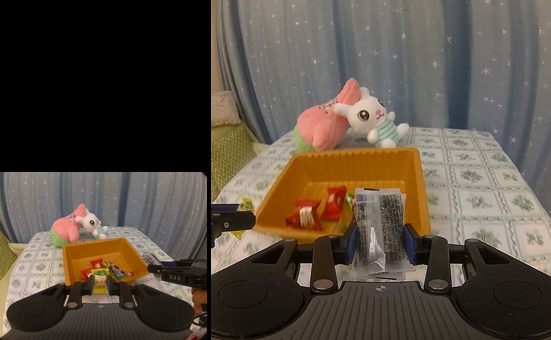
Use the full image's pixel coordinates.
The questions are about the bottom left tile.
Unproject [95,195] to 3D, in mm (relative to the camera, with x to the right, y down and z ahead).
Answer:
(-45, -459, 662)

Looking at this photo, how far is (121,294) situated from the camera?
0.246ft

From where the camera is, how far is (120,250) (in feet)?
1.445

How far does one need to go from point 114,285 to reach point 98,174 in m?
0.775

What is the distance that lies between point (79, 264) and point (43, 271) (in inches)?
6.07

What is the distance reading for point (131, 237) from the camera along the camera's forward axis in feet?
1.966

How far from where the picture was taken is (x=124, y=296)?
0.231ft

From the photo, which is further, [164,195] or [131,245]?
[164,195]

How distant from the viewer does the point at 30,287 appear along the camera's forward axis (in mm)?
267

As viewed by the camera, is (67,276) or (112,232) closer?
(67,276)

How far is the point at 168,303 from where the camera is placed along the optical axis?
0.166 feet

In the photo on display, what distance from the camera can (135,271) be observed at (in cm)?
35.5

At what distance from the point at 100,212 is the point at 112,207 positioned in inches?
4.37

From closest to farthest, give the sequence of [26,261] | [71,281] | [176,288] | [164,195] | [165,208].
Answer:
1. [71,281]
2. [176,288]
3. [26,261]
4. [164,195]
5. [165,208]

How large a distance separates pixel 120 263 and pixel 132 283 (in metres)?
0.103

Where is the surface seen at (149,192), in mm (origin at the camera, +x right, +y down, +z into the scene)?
(418, -526, 622)

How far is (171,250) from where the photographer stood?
1.006m
